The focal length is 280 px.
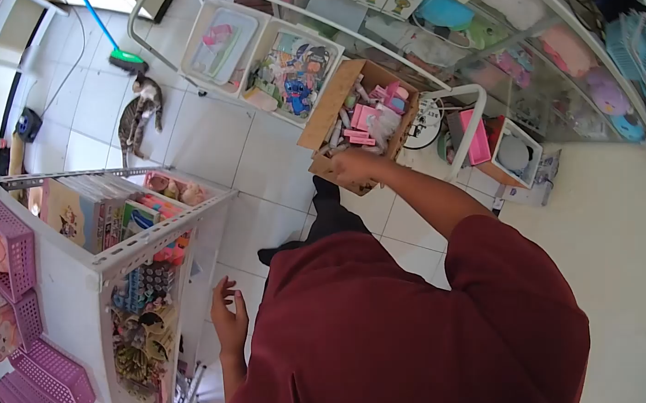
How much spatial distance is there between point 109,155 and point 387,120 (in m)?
1.445

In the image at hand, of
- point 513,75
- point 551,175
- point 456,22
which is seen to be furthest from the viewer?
point 551,175

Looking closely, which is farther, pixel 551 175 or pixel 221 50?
pixel 551 175

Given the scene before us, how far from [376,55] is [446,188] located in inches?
35.45

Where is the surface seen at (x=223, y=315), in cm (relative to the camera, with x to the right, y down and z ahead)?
(-19.4, 22.9, 50.4)

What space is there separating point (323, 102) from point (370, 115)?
6.07 inches

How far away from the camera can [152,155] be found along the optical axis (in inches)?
49.86

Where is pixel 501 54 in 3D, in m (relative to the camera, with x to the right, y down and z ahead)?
(0.611, -0.485, 0.722)

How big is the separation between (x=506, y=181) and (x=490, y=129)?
0.411 m

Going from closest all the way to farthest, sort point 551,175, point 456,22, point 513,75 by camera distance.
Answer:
point 456,22, point 513,75, point 551,175

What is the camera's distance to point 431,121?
1.261m

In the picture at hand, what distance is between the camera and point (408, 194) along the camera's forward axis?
19.14 inches

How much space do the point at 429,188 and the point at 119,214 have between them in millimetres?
709

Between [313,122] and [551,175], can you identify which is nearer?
[313,122]

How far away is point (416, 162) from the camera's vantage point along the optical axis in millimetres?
1336

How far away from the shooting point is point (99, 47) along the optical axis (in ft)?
3.670

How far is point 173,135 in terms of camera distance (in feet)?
4.156

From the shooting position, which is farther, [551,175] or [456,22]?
[551,175]

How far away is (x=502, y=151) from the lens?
117.7 cm

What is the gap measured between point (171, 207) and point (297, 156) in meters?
0.856

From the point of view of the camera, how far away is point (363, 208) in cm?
138.6

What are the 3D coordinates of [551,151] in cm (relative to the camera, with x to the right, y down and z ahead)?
(119.2, -23.4, 110.0)

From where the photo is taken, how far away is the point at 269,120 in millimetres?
1364
